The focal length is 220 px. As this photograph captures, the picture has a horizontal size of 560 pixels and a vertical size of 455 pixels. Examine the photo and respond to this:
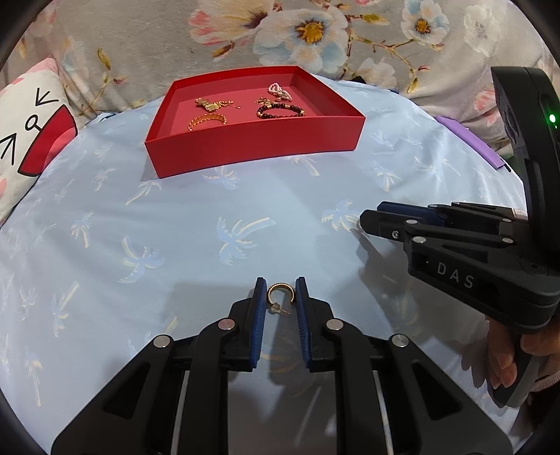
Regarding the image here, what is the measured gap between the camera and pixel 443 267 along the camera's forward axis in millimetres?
71

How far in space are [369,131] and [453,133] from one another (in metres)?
0.376

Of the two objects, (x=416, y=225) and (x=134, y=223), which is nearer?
(x=416, y=225)

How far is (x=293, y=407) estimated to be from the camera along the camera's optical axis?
84 millimetres

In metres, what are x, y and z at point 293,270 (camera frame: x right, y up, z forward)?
(0.009, -0.029, 0.141)

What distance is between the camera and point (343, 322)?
0.258 ft

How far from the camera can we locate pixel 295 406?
3.33 inches

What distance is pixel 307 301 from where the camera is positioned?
95mm

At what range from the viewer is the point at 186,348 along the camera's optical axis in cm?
6.9

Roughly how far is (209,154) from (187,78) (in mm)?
240

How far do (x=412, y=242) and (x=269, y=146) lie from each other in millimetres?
174

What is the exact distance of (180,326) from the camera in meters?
0.111

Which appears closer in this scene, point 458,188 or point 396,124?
point 458,188

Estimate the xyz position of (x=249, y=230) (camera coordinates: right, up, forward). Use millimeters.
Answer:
(-23, -3, 162)

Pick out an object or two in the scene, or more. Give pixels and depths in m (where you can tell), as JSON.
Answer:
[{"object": "purple strip", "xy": [469, 140]}, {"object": "gold hoop earring", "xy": [279, 292]}, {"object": "black bead bracelet", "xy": [280, 111]}, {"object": "red tray", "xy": [245, 150], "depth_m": 0.212}, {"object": "gold bracelet", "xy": [207, 120]}]

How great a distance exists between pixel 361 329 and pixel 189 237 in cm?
13.6

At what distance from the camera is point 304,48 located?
0.365 meters

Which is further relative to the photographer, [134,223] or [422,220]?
[134,223]
